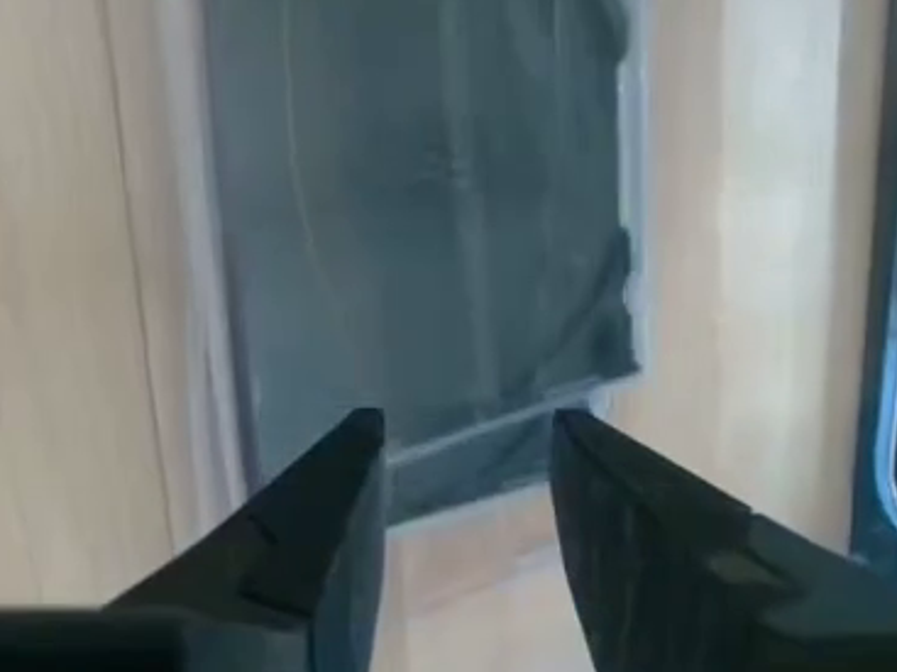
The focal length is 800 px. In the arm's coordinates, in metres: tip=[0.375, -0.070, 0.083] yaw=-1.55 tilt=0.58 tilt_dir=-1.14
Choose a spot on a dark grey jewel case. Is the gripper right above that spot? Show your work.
Dark grey jewel case: at (428, 152)
Going straight down, the gripper lands at: (220, 349)
Gap right in the image: about 0.057 m
Gap up in the image: about 0.048 m
Image right, in the arm's axes = (cos(yaw), sin(yaw)) = (cos(-1.55), sin(-1.55)) = (0.021, -1.000)
Image up, in the arm's axes = (-sin(yaw), cos(yaw)) = (1.000, 0.021)
Move = gap right * image right + gap up * image up = 0.057 * (0.021, -1.000) + 0.048 * (1.000, 0.021) = (0.049, -0.056) m
Target = tip + move = (0.375, -0.070) + (0.049, -0.056) = (0.424, -0.126) m
Length of the move = sqrt(0.049^2 + (-0.056)^2) = 0.074 m
Lined up (within 0.02 m)? 0.074 >= 0.02, so no
